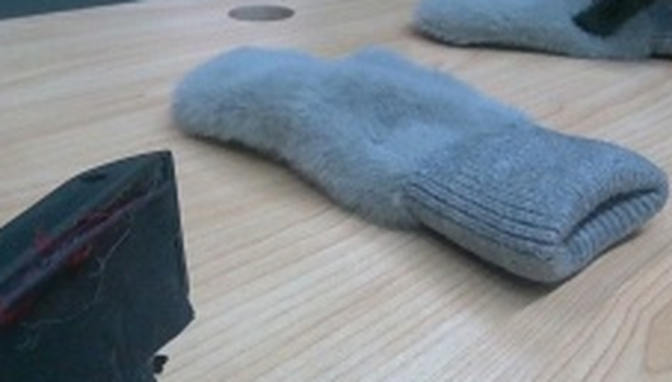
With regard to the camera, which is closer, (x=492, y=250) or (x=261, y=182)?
(x=492, y=250)

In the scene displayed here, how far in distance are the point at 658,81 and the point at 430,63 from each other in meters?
0.145

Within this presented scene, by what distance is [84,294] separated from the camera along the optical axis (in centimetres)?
7.4

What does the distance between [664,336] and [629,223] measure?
0.163ft

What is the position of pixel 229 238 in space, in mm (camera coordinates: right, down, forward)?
(-37, 17, 241)

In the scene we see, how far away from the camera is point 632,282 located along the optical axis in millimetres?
209

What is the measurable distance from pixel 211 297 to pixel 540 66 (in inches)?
10.97

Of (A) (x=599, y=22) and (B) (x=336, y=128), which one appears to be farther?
(A) (x=599, y=22)

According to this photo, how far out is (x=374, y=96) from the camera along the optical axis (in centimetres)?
27.1

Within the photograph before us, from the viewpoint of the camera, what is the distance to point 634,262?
0.219 m

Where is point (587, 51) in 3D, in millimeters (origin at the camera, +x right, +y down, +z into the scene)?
(170, -94, 412)

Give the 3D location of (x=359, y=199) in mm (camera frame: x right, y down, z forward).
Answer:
(10, 3, 250)

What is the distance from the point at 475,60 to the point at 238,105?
0.616ft

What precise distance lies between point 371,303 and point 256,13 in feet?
1.187

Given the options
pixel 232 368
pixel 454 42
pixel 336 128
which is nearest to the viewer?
pixel 232 368

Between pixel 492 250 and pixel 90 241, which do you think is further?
pixel 492 250

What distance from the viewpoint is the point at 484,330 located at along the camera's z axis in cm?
19.3

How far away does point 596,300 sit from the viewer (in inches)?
7.95

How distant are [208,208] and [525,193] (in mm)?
123

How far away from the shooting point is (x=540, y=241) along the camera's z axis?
19.7 cm

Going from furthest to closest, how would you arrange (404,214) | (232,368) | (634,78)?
(634,78) → (404,214) → (232,368)

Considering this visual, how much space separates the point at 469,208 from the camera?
0.214 m

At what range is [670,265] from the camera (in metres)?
0.217
